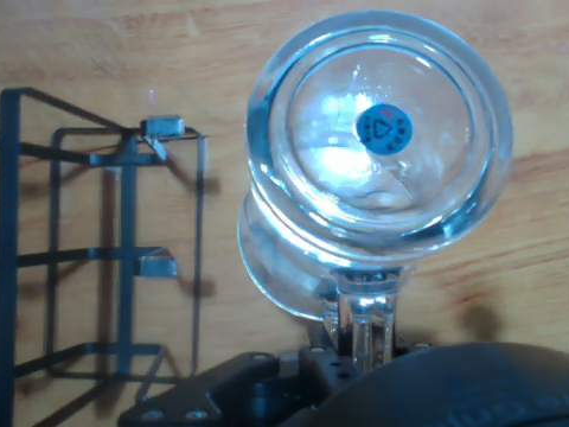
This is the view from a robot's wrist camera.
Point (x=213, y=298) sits 0.429 meters from the camera.
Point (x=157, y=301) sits 0.432 meters from the camera.
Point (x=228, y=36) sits 0.432 meters from the camera.
